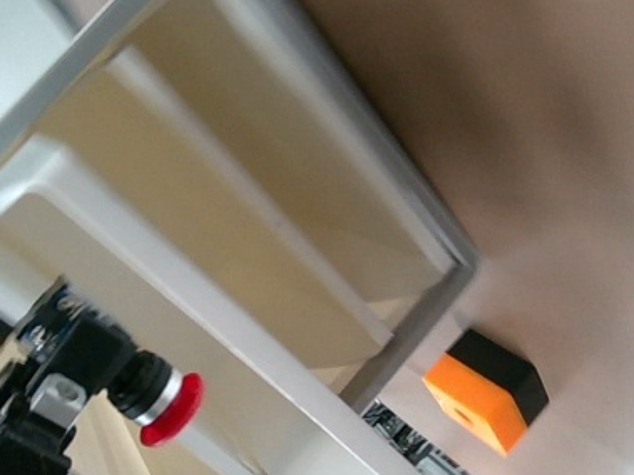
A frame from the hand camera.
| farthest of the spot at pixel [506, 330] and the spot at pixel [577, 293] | The spot at pixel [506, 330]. |
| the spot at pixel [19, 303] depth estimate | 324 mm. |
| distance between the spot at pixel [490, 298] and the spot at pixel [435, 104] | 203 mm. |
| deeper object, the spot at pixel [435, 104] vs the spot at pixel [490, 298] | The spot at pixel [490, 298]. |
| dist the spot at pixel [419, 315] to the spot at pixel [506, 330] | 115 mm. |
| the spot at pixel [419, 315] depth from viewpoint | 448 mm. |
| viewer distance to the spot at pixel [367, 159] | 409 mm. |
